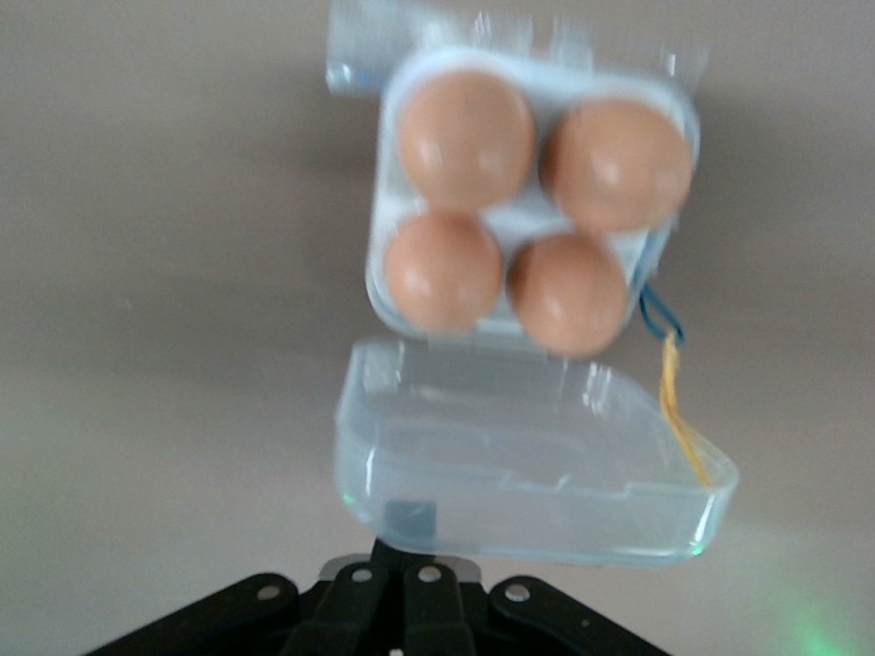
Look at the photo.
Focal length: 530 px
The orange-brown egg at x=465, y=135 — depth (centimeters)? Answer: 14.3 cm
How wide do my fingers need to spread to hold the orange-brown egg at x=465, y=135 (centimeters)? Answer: 3.9 cm
